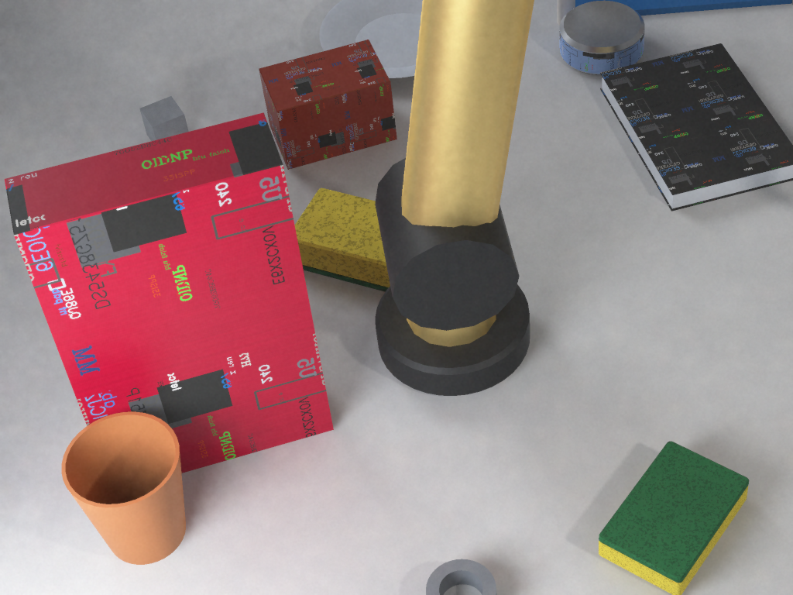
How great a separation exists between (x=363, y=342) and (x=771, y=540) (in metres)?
0.380

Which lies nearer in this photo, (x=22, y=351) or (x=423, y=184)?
(x=423, y=184)

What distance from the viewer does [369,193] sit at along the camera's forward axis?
142.3 cm

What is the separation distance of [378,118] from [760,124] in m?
0.360

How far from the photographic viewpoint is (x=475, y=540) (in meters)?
1.148

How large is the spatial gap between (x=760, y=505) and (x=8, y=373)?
0.641 metres

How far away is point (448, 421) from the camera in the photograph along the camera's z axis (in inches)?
48.36

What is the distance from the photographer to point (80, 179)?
40.43 inches

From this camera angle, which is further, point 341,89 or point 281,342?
point 341,89

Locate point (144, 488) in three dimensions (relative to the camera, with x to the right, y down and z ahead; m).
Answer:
(-0.199, 0.151, 1.189)

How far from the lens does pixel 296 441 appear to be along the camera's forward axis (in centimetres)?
122.8

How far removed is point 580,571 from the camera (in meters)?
1.121

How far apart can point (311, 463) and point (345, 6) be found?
58.9cm

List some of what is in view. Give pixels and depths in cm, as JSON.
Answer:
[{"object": "sponge", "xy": [342, 239], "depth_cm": 132.9}, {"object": "cube", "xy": [163, 119], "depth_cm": 147.1}]

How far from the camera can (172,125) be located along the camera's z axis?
1475 millimetres

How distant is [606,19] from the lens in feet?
4.973

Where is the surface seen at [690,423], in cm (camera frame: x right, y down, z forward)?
(23.5, 10.1, 120.6)

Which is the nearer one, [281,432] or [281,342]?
[281,342]
